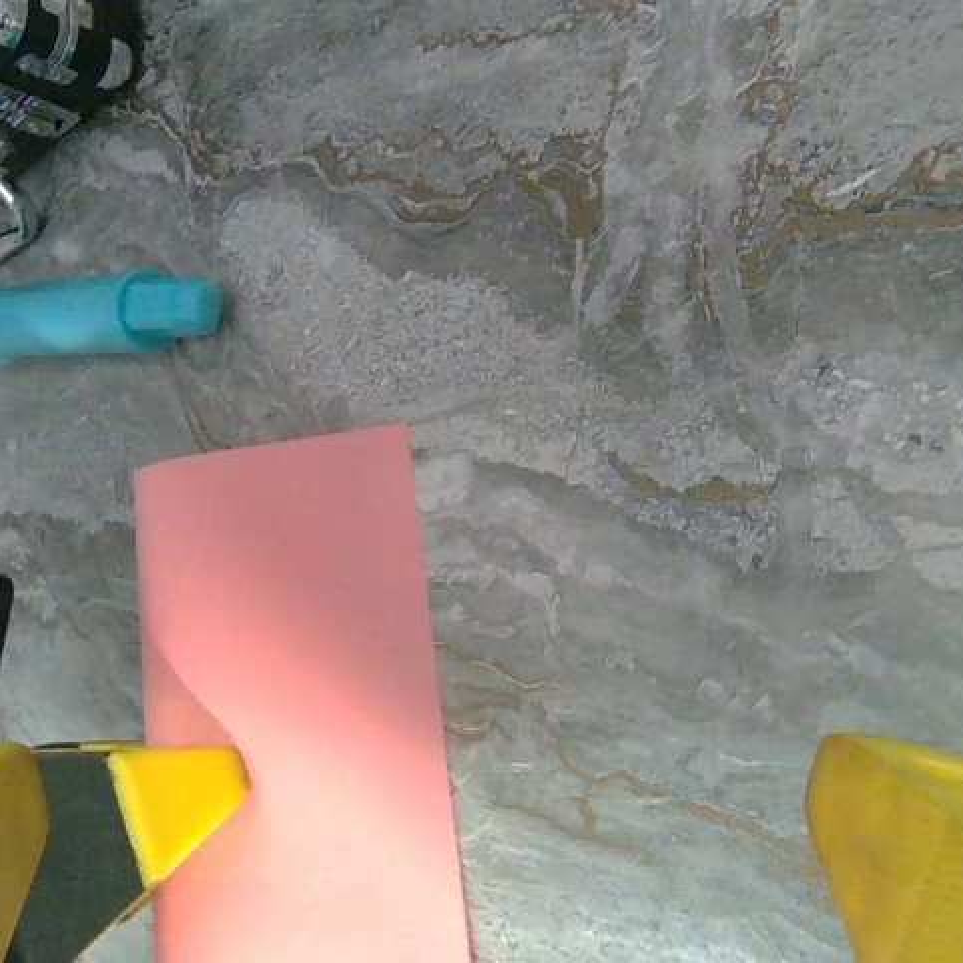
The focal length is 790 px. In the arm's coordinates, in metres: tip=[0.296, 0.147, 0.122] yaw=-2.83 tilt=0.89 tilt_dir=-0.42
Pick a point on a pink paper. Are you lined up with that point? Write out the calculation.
Pink paper: pixel (287, 632)
Going straight down, the gripper lands at: (750, 675)
Offset right in the picture ≈ -0.140 m
Offset up in the picture ≈ 0.004 m
Picture right, in the arm's axes = (cos(yaw), sin(yaw)) = (cos(-2.83), sin(-2.83)) = (-0.952, -0.307)
Picture up, in the arm's axes = (-sin(yaw), cos(yaw)) = (0.307, -0.952)
Move = offset right * picture right + offset up * picture up = -0.140 * (-0.952, -0.307) + 0.004 * (0.307, -0.952) = (0.135, 0.039) m
Goal = tip + move = (0.296, 0.147) + (0.135, 0.039) = (0.431, 0.186) m
Length of the move = sqrt(0.135^2 + 0.039^2) = 0.141 m
Lined up (within 0.02 m)? 0.141 >= 0.02, so no
